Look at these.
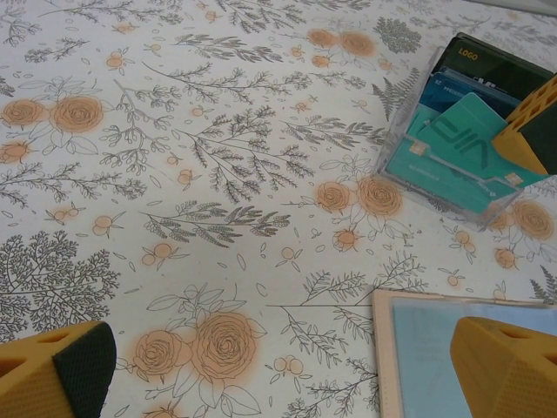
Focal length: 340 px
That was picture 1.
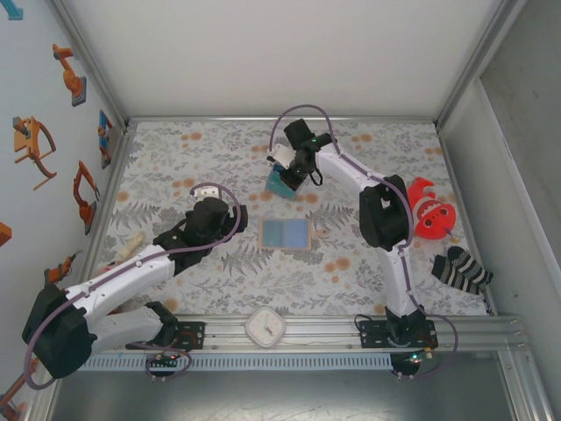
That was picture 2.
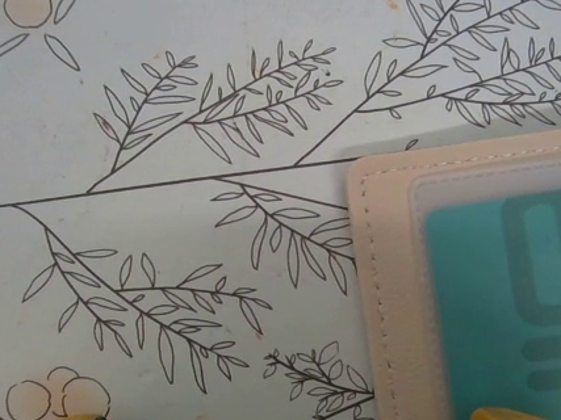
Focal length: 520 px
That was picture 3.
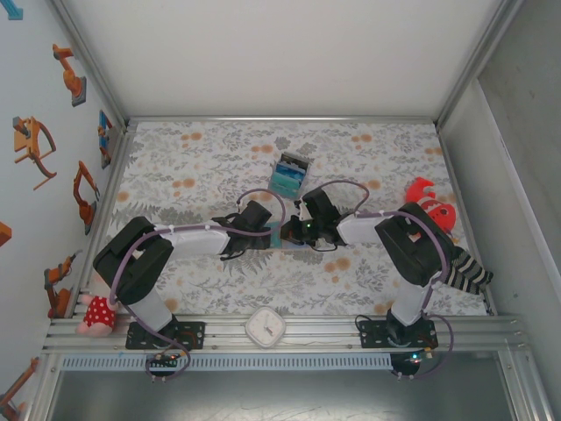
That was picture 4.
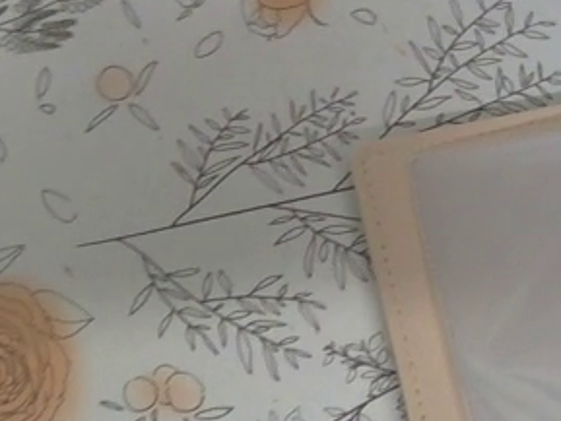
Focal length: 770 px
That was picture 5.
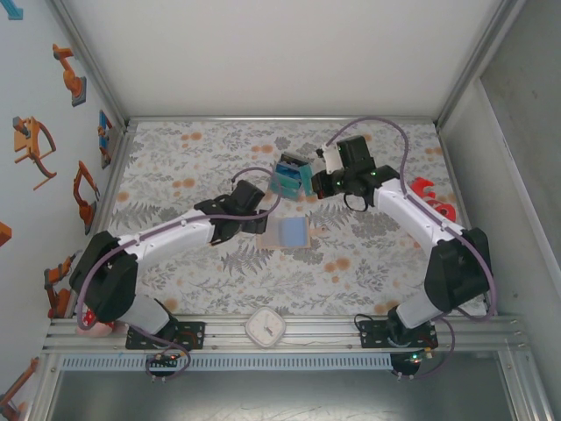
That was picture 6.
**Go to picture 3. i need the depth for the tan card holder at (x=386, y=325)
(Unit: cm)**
9.9 centimetres.

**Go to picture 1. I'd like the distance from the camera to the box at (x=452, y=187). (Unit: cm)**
Roughly 28.1 centimetres.

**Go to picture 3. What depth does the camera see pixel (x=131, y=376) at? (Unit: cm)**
It's about 9.6 centimetres away.

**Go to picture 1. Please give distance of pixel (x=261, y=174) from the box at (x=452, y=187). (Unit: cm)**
Close to 15.8 centimetres.

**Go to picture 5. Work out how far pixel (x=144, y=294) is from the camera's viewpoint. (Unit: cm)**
The depth is 18.9 centimetres.

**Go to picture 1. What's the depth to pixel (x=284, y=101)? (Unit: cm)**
Its depth is about 32.4 centimetres.

